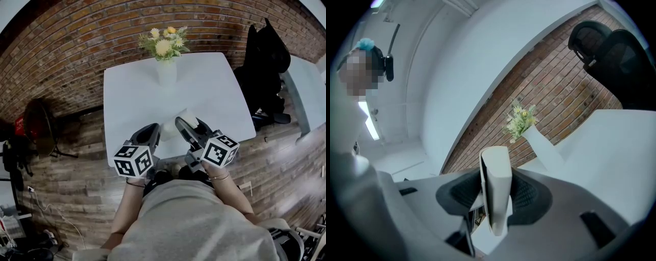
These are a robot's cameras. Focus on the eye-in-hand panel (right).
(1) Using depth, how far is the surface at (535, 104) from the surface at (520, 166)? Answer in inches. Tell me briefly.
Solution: The distance is about 21.0 inches.
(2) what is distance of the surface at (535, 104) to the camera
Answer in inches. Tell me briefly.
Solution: That's 22.9 inches.
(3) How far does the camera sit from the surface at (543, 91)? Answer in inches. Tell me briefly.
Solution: 20.9 inches from the camera.
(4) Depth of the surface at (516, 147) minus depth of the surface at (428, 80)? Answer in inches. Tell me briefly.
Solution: My estimate is -19.9 inches.
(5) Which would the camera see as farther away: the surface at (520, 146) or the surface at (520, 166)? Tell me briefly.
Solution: It would be the surface at (520, 146).
